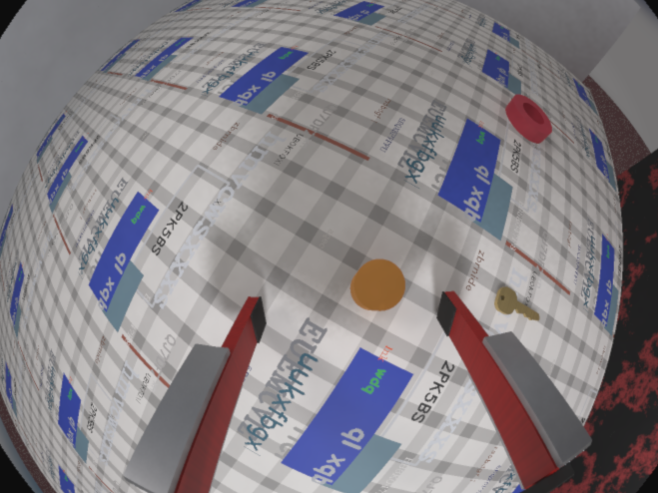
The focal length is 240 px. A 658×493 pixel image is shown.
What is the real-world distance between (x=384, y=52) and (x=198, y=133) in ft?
0.72

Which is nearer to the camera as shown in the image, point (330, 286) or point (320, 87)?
point (330, 286)

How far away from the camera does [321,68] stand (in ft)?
0.66

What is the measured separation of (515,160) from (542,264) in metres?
0.10

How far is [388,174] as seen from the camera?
0.17 m

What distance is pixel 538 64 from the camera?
23.8 centimetres

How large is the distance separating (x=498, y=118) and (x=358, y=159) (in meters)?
0.17

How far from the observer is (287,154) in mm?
172

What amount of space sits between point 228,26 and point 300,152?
0.989ft

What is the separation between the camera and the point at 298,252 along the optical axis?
0.503 ft

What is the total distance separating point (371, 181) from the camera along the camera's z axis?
0.544 feet

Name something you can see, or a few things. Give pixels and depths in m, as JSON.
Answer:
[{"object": "cylinder", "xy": [377, 285], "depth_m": 0.123}, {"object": "key", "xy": [512, 304], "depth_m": 0.139}]

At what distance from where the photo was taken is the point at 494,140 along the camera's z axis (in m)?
0.18

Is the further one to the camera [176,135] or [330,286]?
[176,135]

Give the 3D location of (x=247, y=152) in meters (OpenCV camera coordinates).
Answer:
(-0.064, -0.073, 0.173)

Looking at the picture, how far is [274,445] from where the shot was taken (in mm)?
121

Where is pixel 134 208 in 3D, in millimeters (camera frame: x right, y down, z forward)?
(-170, -32, 163)

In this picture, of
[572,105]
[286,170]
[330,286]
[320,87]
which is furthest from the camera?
[572,105]
